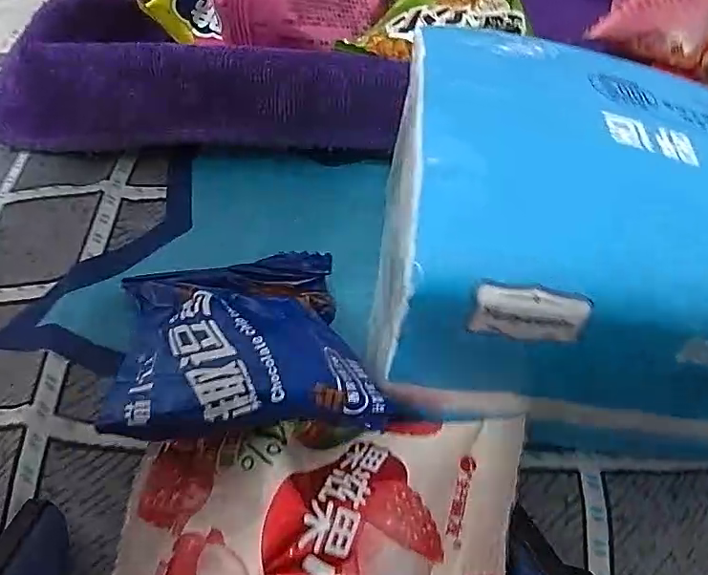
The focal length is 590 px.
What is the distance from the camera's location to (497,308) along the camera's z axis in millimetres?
89

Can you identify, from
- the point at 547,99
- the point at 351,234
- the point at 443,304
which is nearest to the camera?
the point at 443,304

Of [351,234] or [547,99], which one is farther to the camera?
[351,234]

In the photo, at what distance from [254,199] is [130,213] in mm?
37

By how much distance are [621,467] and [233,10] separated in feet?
0.590

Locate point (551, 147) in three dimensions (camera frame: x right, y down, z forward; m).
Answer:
(0.037, -0.026, 0.104)

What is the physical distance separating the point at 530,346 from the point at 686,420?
0.163 feet

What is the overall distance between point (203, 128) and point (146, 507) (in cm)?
11.3

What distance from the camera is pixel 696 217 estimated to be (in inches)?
3.83

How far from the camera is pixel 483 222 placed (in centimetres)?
9.2

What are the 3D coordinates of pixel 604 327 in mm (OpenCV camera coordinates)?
(41, 6, 90)

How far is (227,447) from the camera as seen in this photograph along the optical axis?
11.0 cm

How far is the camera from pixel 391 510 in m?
0.102

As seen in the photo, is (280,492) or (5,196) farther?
(5,196)

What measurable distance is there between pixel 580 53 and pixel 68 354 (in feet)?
0.479

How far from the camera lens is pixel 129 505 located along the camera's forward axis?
108mm

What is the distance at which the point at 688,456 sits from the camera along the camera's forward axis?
127mm

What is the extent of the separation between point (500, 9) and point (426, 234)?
123 millimetres

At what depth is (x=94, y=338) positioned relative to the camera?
0.445 feet

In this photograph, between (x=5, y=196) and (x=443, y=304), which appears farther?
(x=5, y=196)

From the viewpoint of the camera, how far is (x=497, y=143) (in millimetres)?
103

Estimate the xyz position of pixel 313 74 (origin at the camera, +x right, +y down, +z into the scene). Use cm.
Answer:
(-1.0, -6.1, 16.2)

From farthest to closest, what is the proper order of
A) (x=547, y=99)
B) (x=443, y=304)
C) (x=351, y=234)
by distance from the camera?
(x=351, y=234) > (x=547, y=99) > (x=443, y=304)
